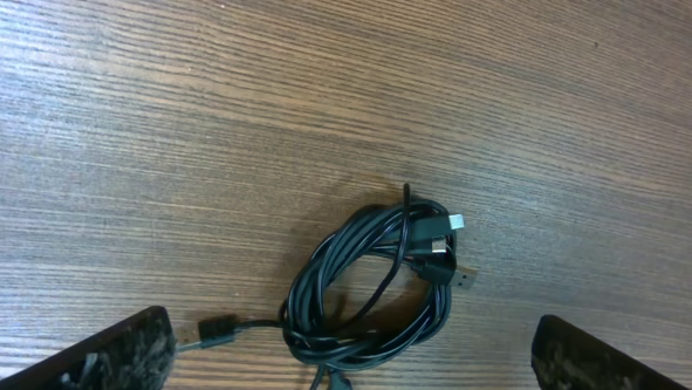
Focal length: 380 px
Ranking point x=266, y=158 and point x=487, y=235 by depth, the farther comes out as point x=487, y=235.
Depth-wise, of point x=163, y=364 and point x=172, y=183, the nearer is point x=163, y=364.
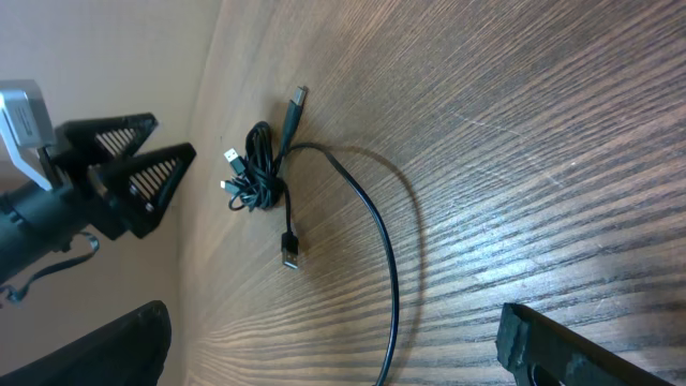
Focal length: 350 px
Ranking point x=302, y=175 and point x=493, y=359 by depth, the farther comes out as point x=302, y=175.
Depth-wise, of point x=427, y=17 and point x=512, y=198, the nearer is point x=512, y=198.
